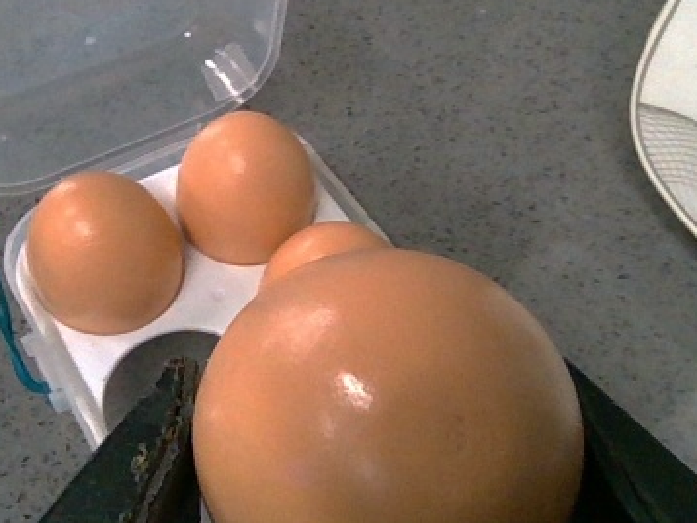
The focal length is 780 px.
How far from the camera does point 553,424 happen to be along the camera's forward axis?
0.260 feet

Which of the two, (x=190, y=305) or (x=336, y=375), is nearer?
(x=336, y=375)

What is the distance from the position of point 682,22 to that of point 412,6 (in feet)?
0.47

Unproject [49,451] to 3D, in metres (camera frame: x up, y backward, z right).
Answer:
(-0.054, -0.219, -0.085)

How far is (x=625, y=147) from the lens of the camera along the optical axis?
1.071 ft

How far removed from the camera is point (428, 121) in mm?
319

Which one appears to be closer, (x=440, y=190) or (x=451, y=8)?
(x=440, y=190)

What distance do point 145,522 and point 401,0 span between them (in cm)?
33.0

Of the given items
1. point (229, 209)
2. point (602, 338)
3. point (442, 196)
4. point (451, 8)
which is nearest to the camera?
point (229, 209)

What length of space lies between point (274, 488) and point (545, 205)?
0.24m

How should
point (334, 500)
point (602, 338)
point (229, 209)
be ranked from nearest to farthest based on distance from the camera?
point (334, 500) → point (229, 209) → point (602, 338)

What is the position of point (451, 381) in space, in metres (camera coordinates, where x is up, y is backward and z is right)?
(-0.011, -0.076, 0.010)

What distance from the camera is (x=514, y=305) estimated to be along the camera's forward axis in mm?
88

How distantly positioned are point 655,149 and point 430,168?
80mm

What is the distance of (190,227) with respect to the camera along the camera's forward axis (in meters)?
0.23

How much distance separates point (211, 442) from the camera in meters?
0.08

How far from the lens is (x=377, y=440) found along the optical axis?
0.242ft

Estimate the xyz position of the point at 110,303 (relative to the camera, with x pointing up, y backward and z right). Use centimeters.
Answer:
(-1.1, -20.0, -6.2)

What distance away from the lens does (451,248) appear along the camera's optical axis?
0.929ft

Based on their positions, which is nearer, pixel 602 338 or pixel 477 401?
pixel 477 401

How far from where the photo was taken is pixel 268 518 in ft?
0.25

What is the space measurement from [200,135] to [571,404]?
164 mm

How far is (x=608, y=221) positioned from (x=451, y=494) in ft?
0.81
